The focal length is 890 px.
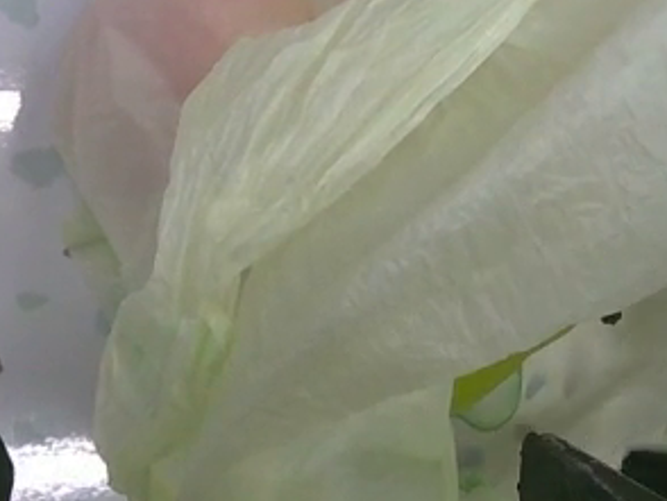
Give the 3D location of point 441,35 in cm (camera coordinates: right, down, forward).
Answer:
(1.8, -3.6, 15.1)

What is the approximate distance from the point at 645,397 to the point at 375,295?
24.6 centimetres

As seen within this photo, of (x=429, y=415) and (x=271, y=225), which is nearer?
(x=271, y=225)

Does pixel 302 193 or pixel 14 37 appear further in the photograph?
pixel 14 37

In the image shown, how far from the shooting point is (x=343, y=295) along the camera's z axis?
14.4 centimetres

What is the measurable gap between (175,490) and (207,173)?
0.06m

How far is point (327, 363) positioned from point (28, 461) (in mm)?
141

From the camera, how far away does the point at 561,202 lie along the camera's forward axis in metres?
0.15

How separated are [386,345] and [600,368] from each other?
8.66 inches

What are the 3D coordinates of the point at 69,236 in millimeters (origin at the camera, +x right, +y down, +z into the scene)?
(-76, -4, 254)

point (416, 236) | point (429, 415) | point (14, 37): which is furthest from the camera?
point (14, 37)

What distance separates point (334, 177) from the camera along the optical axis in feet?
0.49

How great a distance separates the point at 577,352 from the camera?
341 mm

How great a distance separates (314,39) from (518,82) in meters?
0.04

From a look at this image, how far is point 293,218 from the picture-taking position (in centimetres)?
14.8

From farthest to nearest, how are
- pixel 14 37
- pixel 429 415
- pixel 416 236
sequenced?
pixel 14 37
pixel 429 415
pixel 416 236

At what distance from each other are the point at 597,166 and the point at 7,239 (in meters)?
0.17

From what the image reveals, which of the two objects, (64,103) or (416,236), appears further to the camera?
(64,103)

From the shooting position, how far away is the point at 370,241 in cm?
14.5

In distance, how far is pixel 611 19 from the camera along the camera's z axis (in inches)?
6.03

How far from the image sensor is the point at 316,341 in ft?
0.47

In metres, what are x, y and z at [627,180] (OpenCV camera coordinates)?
(0.049, -0.012, 0.150)

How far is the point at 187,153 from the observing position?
153 millimetres
